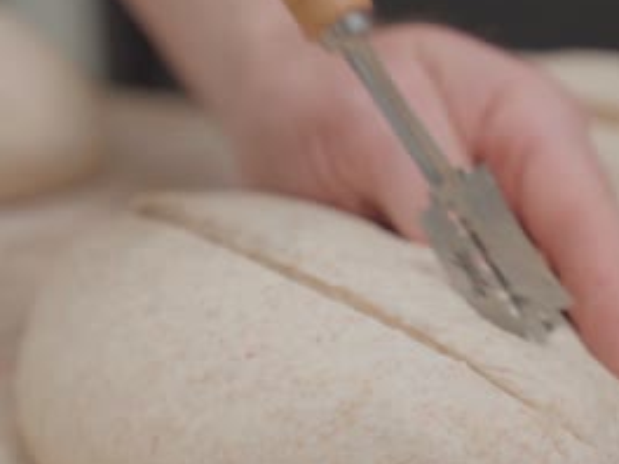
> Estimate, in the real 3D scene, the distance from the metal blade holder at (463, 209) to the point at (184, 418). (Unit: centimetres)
8.7 centimetres.
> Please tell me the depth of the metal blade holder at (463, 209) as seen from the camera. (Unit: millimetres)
450 millimetres.
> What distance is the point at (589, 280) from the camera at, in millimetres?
483 millimetres.
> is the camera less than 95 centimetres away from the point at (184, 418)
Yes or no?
Yes.
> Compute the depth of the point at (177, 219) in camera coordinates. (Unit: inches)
19.5 inches.
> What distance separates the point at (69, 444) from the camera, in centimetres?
45.8 centimetres.
